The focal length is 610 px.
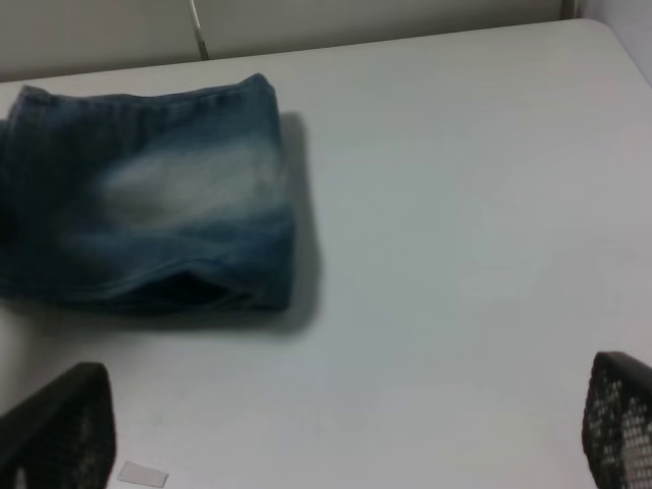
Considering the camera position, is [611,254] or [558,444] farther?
[611,254]

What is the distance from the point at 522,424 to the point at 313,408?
0.128 meters

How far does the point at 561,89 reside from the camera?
581 millimetres

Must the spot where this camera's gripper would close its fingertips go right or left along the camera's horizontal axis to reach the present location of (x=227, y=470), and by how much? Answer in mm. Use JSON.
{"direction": "left", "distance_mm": 63}

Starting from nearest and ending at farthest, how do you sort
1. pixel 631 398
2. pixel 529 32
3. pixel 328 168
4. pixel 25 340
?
pixel 631 398 → pixel 25 340 → pixel 328 168 → pixel 529 32

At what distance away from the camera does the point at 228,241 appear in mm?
460

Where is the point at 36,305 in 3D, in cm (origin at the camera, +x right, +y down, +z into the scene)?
(-21.9, 4.3, 47.0)

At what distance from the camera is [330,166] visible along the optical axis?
0.541m

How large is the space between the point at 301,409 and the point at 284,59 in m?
0.401

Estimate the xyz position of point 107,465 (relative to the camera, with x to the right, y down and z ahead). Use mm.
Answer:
(-42, 42, 120)

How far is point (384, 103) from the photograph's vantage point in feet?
1.941

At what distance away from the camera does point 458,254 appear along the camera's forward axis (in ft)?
1.524

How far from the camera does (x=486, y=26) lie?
0.678 meters

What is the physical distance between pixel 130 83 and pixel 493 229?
0.409m

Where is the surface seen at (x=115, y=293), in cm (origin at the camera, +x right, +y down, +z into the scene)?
(-15.1, 3.3, 44.6)

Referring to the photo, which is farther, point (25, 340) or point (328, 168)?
point (328, 168)

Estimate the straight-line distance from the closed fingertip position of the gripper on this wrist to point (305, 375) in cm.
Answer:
29.5

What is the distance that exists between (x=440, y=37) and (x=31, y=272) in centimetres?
46.2

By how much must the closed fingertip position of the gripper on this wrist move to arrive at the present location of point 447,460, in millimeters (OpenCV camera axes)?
(68, 95, 245)

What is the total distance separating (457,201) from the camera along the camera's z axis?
500 millimetres

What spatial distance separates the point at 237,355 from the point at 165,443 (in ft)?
0.239

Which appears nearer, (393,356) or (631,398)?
(631,398)

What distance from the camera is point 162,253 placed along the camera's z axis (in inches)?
17.97

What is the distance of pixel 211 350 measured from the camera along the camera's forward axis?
1.406ft

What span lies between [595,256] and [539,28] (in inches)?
12.22

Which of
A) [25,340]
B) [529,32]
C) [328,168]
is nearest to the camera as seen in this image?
[25,340]

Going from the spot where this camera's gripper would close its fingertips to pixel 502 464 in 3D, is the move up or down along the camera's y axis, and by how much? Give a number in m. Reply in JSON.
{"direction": "down", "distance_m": 0.095}
